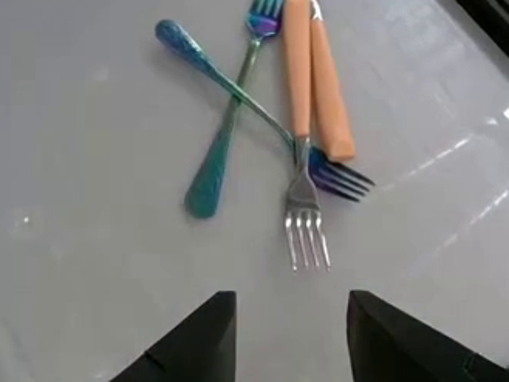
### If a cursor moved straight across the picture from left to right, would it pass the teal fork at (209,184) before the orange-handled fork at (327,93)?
Yes.

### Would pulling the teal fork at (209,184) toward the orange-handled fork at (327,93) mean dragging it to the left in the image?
No.

